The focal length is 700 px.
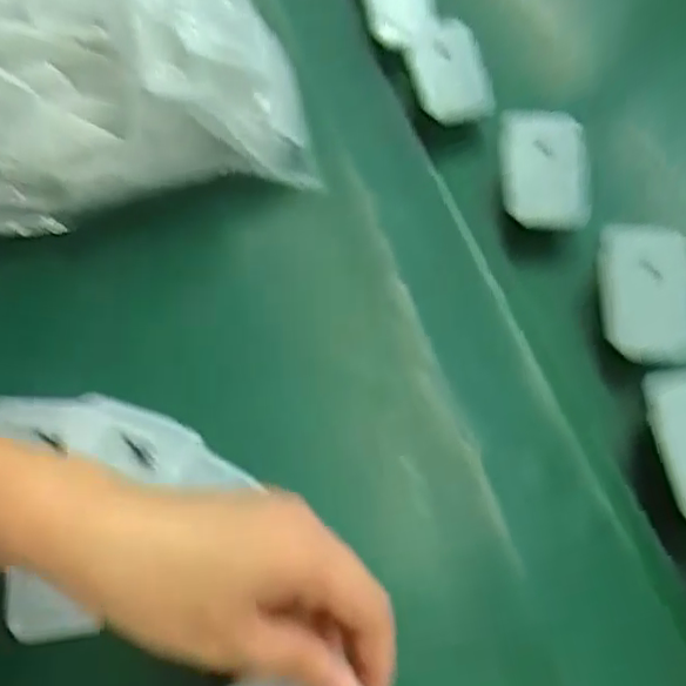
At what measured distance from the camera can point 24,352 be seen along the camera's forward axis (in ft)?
1.389

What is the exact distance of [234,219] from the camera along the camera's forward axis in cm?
42.0

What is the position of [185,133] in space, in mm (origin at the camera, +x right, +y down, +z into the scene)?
(-81, -107, 365)

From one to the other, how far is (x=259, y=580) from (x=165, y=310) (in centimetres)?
24.3

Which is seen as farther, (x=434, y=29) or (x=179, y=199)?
(x=434, y=29)

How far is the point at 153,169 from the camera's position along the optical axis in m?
0.387

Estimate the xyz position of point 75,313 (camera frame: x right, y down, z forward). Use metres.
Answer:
(-0.159, -0.017, 0.416)

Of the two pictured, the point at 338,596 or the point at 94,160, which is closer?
the point at 338,596

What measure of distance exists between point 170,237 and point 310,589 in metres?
0.249

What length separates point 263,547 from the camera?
23.1 centimetres

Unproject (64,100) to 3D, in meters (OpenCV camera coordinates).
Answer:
(-0.147, -0.128, 0.375)

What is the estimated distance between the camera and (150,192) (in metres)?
0.396

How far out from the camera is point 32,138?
1.207 feet

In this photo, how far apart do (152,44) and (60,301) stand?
154 millimetres

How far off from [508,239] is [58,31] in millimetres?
274

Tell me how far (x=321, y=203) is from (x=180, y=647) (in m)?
0.278

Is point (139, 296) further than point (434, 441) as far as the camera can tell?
Yes

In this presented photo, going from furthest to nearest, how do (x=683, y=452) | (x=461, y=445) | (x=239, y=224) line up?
1. (x=239, y=224)
2. (x=461, y=445)
3. (x=683, y=452)

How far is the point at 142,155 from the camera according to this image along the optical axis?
0.376m

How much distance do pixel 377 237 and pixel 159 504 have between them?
0.724 feet

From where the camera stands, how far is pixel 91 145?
0.372 m

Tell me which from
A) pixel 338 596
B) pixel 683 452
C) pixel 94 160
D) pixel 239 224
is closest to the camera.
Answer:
pixel 338 596

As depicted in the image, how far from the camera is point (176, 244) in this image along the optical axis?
419 millimetres
